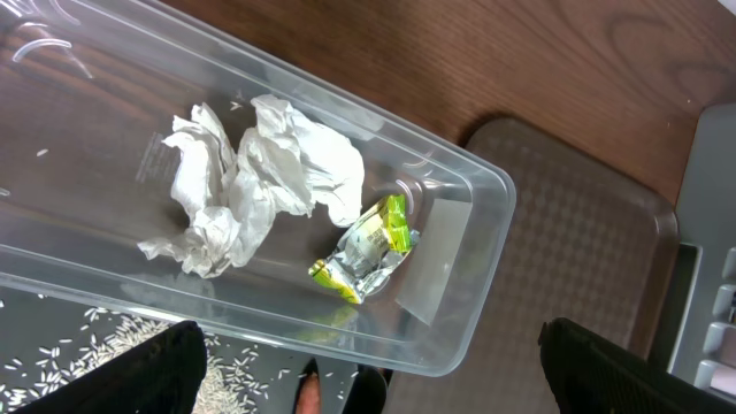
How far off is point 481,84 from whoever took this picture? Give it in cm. 33.2 cm
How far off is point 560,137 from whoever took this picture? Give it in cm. 36.7 cm
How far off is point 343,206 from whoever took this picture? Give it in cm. 27.5 cm
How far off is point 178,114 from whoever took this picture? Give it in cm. 25.2 cm
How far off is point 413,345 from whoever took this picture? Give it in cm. 24.4 cm
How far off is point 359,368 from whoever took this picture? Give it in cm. 30.6 cm
